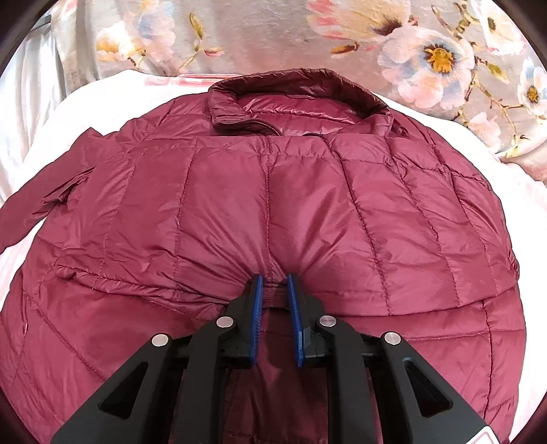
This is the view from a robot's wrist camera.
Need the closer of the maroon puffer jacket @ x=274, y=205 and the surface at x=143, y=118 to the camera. maroon puffer jacket @ x=274, y=205
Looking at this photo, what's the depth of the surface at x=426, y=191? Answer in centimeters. 14.7
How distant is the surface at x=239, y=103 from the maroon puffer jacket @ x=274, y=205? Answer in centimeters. 20.8
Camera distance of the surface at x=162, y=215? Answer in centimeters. 13.7
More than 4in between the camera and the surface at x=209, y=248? yes
